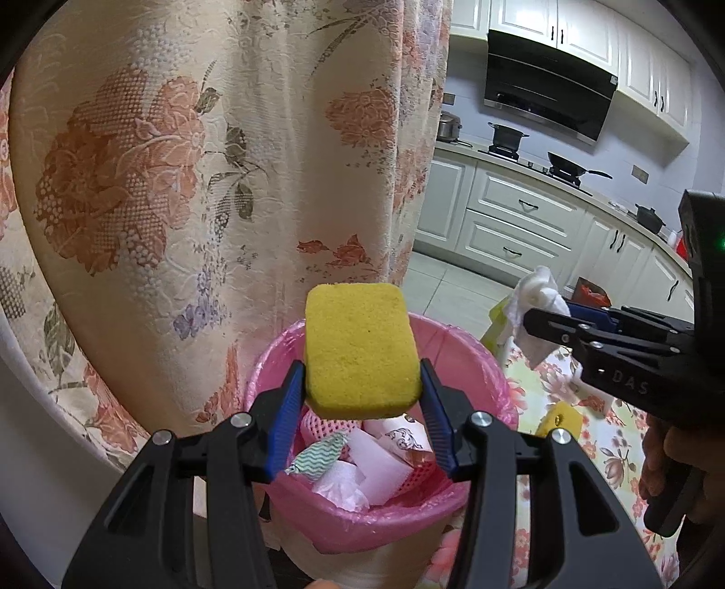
| floral curtain (x, y) | (181, 181) |
| pixel of the tissue | (538, 298) |
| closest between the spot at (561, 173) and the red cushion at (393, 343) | Red cushion not found. |
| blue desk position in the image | Not in this picture. |
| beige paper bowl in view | No. |
| yellow sponge (x, y) | (360, 349) |
